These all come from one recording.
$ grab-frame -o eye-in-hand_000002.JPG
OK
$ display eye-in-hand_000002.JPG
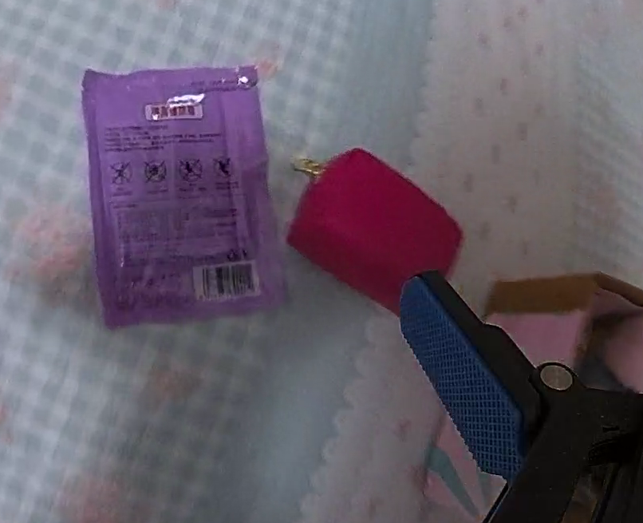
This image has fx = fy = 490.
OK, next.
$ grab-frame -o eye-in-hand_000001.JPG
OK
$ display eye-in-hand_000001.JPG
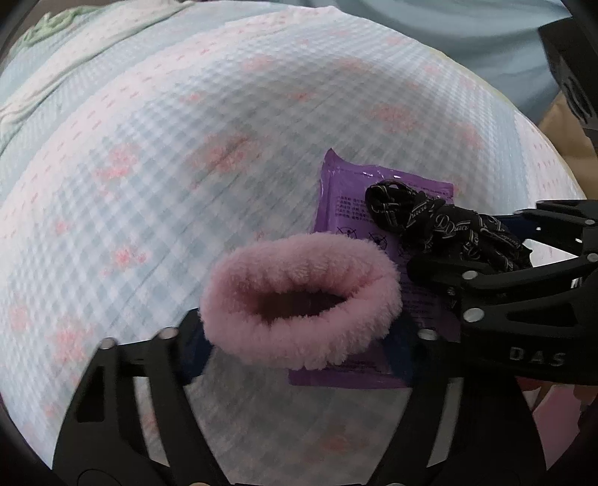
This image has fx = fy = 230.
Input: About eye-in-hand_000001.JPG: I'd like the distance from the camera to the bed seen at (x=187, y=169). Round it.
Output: 14cm
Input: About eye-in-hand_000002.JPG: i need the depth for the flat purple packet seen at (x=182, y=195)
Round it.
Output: 26cm
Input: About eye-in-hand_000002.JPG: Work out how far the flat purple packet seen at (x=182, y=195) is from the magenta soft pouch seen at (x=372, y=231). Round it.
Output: 11cm
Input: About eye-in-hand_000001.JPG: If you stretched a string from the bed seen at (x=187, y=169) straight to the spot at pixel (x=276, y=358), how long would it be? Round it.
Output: 13cm
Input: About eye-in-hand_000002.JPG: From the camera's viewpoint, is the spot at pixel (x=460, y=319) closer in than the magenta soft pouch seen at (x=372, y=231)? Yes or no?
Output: Yes
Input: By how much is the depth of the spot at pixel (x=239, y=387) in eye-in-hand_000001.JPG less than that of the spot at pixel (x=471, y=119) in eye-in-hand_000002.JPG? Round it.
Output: 25cm
